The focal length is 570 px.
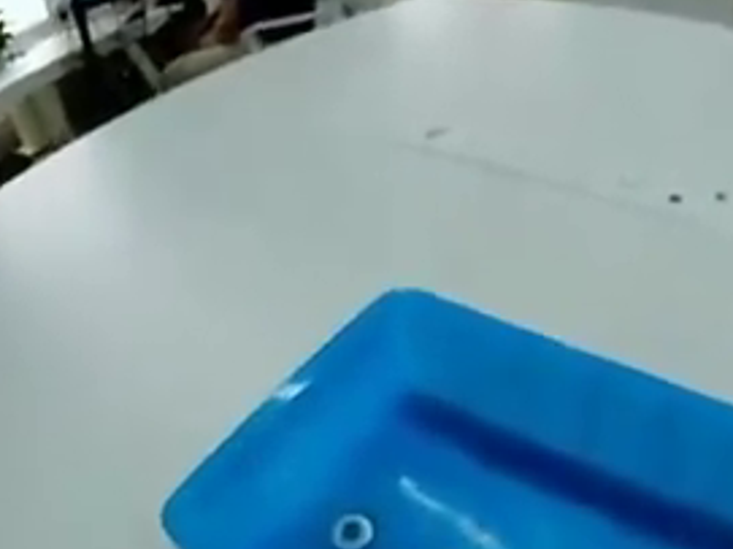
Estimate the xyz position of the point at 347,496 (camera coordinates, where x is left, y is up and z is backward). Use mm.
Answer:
(8, -81, -198)

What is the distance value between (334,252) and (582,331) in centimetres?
15.1

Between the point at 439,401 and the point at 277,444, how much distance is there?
6.9 centimetres

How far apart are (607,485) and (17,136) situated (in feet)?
11.530

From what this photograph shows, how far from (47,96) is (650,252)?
297.4 cm

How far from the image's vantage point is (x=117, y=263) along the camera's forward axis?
37.9 centimetres

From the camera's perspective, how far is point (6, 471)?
9.42 inches

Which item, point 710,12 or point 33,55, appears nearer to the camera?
point 710,12

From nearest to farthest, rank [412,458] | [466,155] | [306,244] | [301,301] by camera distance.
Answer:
[412,458], [301,301], [306,244], [466,155]

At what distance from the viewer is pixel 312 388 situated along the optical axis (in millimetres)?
189

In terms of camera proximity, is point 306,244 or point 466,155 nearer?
point 306,244

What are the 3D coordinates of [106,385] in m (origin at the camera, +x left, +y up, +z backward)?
(0.139, -0.056, -0.277)

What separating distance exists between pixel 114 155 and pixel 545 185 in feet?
1.486

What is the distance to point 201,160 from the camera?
49.6 centimetres

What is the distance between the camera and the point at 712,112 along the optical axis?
16.64 inches

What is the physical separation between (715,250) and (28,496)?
0.380m

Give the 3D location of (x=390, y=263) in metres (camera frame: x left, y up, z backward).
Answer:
(-0.013, 0.006, -0.315)

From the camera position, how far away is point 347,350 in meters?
0.198

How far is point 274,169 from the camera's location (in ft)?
1.465

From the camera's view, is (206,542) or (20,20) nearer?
(206,542)

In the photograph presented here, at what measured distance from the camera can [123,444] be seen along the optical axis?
24.2 cm

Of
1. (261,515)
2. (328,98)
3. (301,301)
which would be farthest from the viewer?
(328,98)

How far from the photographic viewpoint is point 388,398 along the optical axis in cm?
21.5
